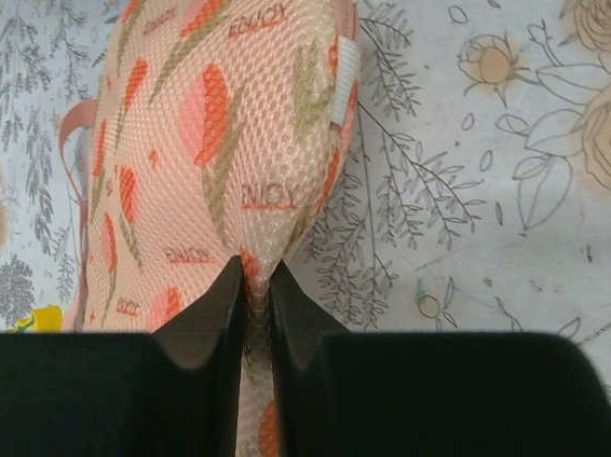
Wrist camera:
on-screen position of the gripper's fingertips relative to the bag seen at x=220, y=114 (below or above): below
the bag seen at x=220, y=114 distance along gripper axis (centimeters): 3
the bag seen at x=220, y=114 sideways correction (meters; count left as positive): +0.01
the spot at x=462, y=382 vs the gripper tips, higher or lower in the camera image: lower
